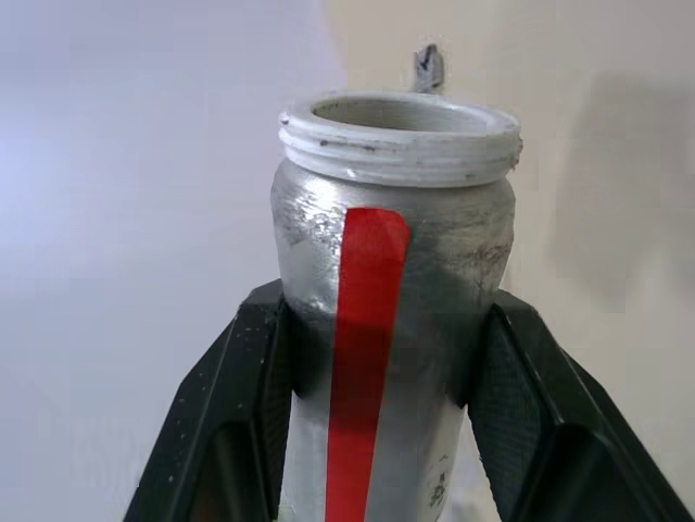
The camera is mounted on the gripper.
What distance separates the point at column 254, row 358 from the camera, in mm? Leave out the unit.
66

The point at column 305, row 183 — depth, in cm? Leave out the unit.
6.6

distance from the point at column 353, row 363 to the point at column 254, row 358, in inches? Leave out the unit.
0.7

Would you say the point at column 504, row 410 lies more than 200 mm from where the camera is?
no

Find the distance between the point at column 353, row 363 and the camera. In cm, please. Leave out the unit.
7.2

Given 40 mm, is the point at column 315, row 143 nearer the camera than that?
no

